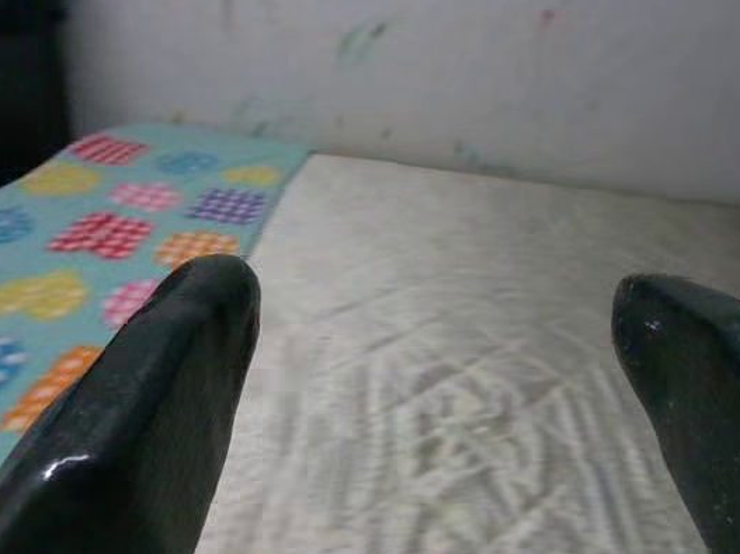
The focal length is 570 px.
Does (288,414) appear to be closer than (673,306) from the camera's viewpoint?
No

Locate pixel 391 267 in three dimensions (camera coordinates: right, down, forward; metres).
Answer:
(0.037, -0.017, 0.970)

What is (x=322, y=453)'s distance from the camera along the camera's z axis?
615mm

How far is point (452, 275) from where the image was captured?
967 mm

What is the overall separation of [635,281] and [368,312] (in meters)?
0.76

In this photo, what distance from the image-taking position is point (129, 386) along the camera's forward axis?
0.211ft

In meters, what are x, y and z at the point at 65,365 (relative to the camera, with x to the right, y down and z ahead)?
(-0.356, 0.103, 0.698)

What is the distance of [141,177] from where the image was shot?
3.786 ft

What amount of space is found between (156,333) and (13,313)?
0.82 metres

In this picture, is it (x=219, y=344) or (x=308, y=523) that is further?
(x=308, y=523)

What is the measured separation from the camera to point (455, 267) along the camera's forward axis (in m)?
0.99

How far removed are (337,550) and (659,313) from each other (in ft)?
1.63

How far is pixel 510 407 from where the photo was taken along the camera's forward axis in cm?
70.2

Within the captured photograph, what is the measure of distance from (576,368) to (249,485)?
1.509 ft

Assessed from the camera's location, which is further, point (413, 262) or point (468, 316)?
point (413, 262)

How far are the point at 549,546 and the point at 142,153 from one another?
43.40 inches

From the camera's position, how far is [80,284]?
2.762 ft

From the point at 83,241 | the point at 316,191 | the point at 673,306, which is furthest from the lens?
the point at 316,191

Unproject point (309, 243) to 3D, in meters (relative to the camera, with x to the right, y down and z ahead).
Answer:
(-0.104, -0.059, 1.015)

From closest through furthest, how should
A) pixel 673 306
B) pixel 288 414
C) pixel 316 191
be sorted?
pixel 673 306 < pixel 288 414 < pixel 316 191

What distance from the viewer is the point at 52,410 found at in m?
0.06

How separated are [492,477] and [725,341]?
57.8cm

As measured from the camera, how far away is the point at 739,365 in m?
0.07
